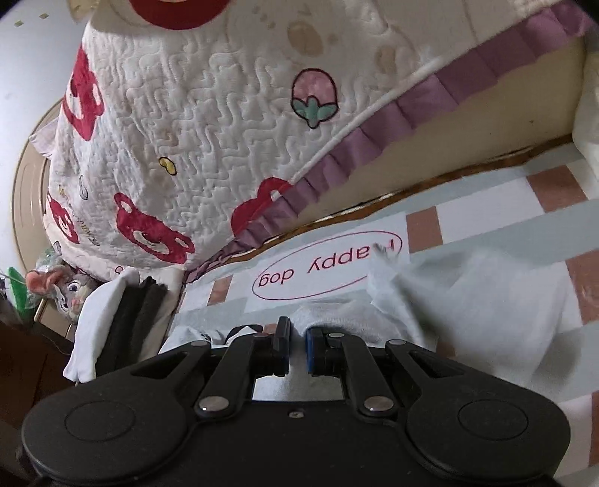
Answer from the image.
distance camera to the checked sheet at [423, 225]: 13.2 inches
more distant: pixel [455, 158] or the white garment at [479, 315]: pixel [455, 158]
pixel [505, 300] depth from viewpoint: 8.4 inches
